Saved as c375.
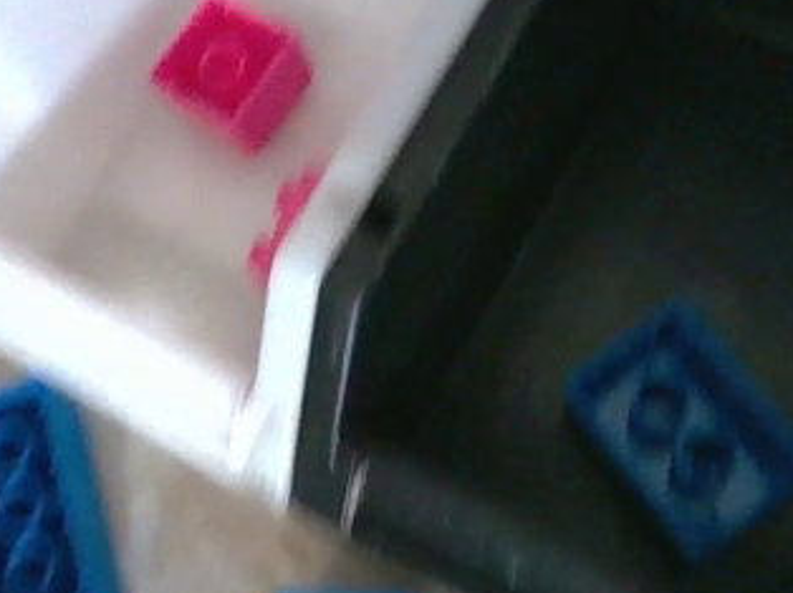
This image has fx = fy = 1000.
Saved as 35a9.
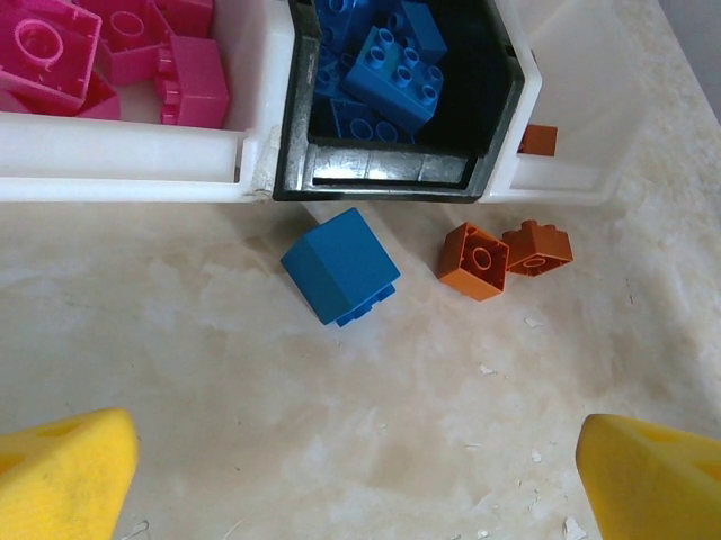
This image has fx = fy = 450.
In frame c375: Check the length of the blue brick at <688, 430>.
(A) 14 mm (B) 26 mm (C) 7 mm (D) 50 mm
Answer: (D) 50 mm
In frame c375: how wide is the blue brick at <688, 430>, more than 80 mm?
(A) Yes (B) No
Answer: (B) No
